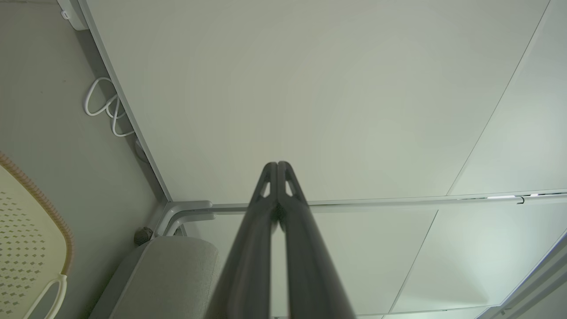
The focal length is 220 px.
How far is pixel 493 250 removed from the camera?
105.6 centimetres

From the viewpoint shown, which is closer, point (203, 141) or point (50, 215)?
point (50, 215)

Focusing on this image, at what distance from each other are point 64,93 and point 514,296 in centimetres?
241.0

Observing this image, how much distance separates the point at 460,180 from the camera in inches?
32.76

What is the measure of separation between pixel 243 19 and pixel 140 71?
32.5 centimetres

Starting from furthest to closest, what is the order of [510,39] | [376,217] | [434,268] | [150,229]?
[434,268] → [376,217] → [150,229] → [510,39]

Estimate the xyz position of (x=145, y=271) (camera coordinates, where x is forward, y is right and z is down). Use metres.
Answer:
(0.622, -0.409, 0.356)

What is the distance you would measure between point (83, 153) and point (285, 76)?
0.590 m

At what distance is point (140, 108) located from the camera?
656 millimetres

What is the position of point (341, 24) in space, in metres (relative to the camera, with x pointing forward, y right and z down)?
(0.546, 0.148, -0.326)

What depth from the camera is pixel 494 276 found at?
1.205 m

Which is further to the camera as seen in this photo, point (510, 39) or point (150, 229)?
point (150, 229)

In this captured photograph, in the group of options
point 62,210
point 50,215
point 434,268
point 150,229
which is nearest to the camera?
point 50,215

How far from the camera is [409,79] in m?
0.623

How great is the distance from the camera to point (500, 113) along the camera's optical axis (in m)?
0.682

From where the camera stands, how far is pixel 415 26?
54.8 centimetres

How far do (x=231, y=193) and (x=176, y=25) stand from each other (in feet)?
1.919

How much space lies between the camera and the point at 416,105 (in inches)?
26.21

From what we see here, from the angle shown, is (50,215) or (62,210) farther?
(62,210)

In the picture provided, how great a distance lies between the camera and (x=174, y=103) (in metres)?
0.649

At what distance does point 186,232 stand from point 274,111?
0.701 meters

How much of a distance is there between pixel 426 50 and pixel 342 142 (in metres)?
0.348

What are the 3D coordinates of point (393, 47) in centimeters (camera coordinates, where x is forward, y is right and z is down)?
(57.6, 29.6, -28.3)
